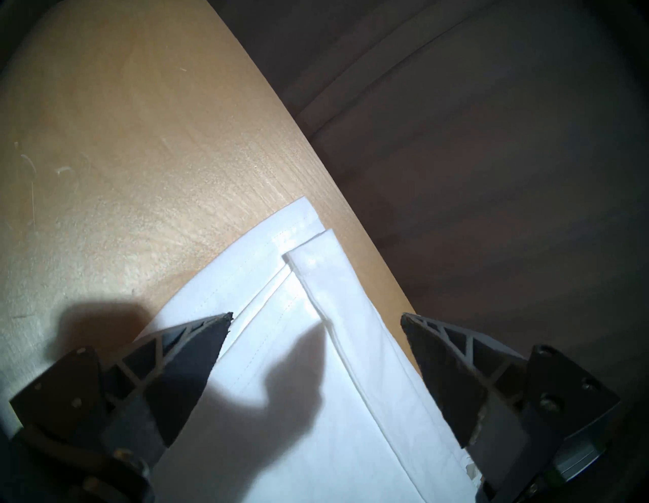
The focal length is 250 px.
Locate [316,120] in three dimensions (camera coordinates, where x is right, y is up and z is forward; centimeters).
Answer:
(-1.3, 40.3, 74.0)

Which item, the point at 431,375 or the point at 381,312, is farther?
the point at 381,312

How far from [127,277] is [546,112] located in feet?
2.53

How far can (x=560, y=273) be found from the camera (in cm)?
59.5

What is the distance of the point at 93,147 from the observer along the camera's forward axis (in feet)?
0.35

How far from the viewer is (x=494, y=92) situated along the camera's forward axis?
49.0 cm

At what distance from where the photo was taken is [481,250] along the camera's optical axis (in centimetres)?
69.5

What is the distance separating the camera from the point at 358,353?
18.7 centimetres

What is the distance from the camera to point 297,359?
0.15 m

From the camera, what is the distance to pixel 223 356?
121 mm

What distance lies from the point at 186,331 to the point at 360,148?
2.432ft

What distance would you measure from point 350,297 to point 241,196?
0.369 ft

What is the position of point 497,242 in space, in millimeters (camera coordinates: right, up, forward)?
(506, 23, 659)

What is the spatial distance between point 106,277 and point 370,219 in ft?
2.61

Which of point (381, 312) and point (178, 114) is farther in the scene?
point (381, 312)

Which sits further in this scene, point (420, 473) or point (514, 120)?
point (514, 120)

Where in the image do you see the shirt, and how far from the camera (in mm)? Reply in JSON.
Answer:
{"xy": [298, 403], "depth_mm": 141}

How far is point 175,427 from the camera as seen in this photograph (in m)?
0.07
